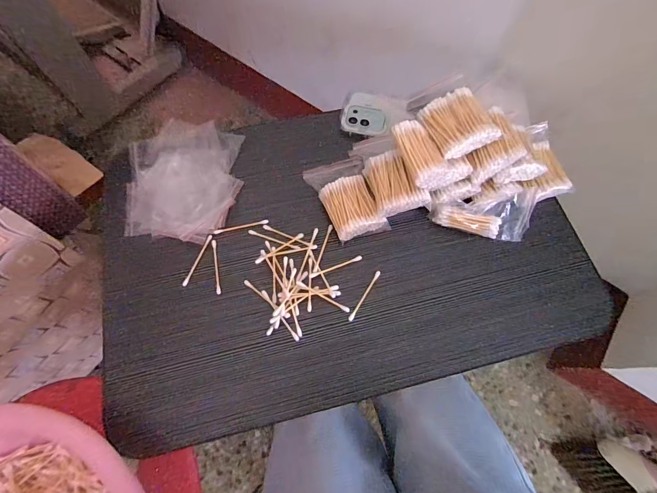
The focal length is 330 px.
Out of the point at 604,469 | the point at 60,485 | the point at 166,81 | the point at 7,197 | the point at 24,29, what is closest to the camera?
the point at 60,485

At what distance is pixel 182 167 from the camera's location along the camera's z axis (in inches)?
17.91

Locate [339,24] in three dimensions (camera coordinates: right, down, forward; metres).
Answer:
(0.025, -0.515, 0.770)

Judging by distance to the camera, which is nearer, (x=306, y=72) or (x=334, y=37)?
(x=334, y=37)

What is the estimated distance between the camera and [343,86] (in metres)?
0.866

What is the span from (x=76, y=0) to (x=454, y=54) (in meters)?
1.690

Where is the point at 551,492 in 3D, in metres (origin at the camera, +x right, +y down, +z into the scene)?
(0.494, 0.546, 0.736)

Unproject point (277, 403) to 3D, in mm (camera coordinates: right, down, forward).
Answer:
(-65, 200, 422)

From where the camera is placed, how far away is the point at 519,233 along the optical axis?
1.360 feet

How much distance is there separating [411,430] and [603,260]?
65.4 centimetres

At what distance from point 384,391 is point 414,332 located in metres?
0.090

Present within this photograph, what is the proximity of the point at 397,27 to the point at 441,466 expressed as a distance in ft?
2.487

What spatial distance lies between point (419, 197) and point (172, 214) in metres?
0.307

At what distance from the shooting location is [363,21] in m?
0.724

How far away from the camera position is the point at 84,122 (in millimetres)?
1005

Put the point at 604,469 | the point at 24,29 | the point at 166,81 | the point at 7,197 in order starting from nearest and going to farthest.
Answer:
the point at 7,197, the point at 604,469, the point at 24,29, the point at 166,81

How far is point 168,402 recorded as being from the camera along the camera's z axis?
1.232ft

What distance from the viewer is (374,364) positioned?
45.6 cm

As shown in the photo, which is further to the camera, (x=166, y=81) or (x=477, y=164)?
(x=166, y=81)

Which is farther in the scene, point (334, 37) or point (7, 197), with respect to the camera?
point (334, 37)

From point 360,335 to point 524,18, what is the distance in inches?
20.52

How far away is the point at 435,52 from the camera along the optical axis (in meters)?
0.637

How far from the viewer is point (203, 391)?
397mm
